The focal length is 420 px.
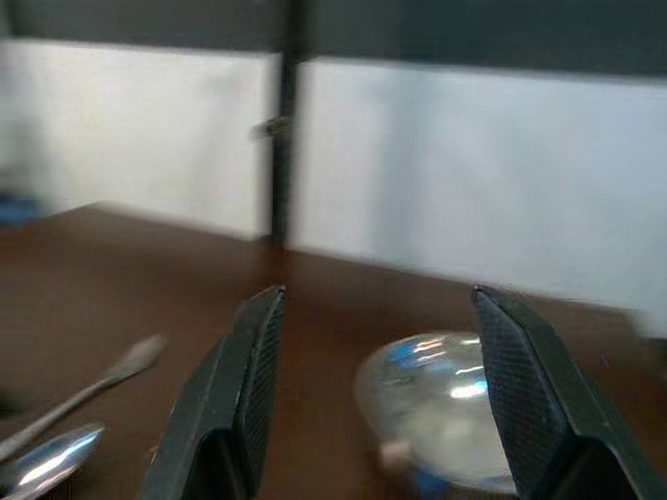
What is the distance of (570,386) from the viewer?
7.1cm

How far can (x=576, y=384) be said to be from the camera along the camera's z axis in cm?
7.1

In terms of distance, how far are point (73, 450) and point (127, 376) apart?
0.394 feet

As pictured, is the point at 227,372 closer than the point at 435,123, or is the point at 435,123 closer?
the point at 227,372

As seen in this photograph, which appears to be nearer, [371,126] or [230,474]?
[230,474]

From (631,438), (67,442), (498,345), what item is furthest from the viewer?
(67,442)

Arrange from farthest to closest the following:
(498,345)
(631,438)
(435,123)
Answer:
1. (435,123)
2. (498,345)
3. (631,438)

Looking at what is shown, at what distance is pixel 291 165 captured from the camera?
2.686ft

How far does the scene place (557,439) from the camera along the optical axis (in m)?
0.067

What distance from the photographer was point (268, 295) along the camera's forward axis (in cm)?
10.4

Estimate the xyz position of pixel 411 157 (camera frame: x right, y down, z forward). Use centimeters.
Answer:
(15.4, -17.4, 83.8)

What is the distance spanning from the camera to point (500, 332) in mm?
91

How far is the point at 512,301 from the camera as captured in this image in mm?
95

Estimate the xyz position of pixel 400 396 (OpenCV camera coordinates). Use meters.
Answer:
(0.051, 0.117, 0.322)

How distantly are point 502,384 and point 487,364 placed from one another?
0.035 feet

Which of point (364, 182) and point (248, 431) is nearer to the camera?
point (248, 431)

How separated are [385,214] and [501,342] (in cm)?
80.5

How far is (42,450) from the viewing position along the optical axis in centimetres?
28.5

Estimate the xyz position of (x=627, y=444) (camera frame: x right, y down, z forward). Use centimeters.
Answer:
(4.4, 3.0, 6.2)

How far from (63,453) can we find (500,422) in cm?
31.2

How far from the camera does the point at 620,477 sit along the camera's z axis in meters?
0.060

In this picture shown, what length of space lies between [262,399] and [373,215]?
2.704ft

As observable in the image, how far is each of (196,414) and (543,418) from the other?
0.058 m
